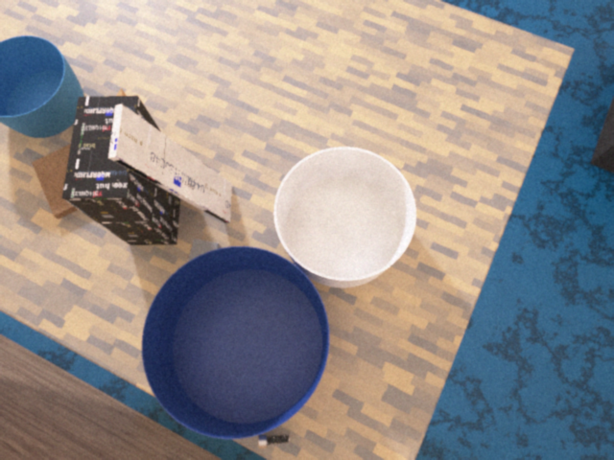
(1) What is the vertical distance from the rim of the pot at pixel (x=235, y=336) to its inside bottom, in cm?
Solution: 9 cm.
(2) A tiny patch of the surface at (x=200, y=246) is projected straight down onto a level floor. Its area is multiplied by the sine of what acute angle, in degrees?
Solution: 90°.
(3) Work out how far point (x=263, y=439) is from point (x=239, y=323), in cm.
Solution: 14 cm.
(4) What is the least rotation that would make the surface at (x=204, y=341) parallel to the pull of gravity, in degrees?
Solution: 90°.
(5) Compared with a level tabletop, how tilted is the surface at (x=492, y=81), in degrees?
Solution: 0°.
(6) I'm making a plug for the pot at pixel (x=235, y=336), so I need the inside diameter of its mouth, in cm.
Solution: 20 cm.
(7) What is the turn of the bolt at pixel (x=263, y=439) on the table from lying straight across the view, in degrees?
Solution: 6°.
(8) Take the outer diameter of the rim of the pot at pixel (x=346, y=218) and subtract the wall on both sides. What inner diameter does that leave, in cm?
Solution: 16 cm.
